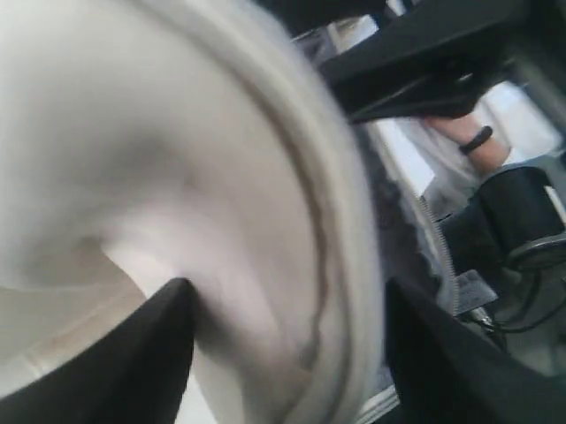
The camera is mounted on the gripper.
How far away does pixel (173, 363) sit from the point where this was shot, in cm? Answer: Its depth is about 10 centimeters.
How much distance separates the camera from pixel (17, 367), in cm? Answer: Estimated at 21 centimeters.
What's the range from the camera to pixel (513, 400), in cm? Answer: Roughly 6 centimeters from the viewpoint.
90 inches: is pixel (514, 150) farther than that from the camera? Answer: nope
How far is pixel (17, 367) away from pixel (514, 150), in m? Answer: My estimate is 0.95 meters.
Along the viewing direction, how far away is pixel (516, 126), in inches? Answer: Its depth is about 36 inches.
